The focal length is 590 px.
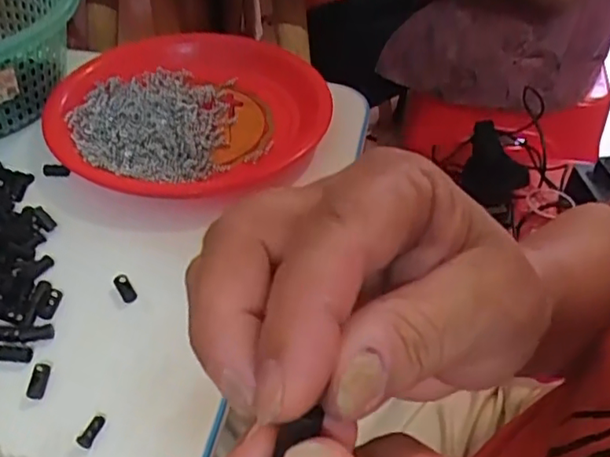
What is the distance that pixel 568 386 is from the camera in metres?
0.29

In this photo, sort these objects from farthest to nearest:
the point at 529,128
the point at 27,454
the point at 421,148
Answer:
the point at 421,148 > the point at 529,128 > the point at 27,454

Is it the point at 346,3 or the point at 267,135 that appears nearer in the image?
the point at 267,135

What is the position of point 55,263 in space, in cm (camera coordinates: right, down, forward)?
(-16.6, 2.3, 39.4)

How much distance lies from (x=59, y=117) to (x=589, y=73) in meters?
1.02

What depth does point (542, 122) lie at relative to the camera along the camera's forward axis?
962 mm

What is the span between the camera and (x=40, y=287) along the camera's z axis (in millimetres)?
374

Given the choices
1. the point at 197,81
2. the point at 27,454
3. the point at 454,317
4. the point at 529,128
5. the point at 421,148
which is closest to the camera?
the point at 454,317

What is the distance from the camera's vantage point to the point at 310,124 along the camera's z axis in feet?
1.58

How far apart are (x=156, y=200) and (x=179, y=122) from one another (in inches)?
3.87

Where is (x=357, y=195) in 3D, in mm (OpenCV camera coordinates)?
(13, -8, 142)

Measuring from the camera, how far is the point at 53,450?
0.996ft

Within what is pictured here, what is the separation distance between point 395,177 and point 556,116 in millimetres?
900

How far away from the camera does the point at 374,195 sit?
0.14 m

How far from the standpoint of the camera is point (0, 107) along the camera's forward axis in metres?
0.47

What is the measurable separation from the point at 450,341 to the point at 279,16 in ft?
2.11

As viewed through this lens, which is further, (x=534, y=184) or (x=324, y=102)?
(x=534, y=184)

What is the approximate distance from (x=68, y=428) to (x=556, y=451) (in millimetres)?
243

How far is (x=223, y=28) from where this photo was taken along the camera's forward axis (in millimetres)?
1502

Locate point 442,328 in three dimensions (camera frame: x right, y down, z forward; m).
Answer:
(0.033, 0.024, 0.140)

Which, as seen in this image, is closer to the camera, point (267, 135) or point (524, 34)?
point (267, 135)

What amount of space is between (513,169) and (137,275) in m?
0.58

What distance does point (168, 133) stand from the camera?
482 millimetres
